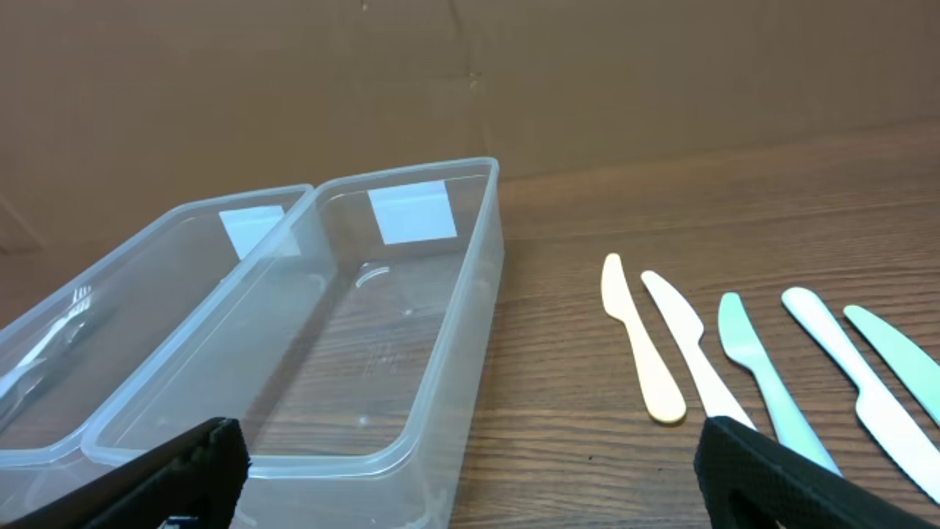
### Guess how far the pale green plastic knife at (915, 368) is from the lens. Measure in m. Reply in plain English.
The camera depth at the pale green plastic knife at (915, 368) is 0.275 m.

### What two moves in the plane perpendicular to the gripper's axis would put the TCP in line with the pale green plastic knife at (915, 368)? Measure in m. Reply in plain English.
The in-plane displacement from the gripper axis to the pale green plastic knife at (915, 368) amounts to 0.261 m to the right and 0.099 m down.

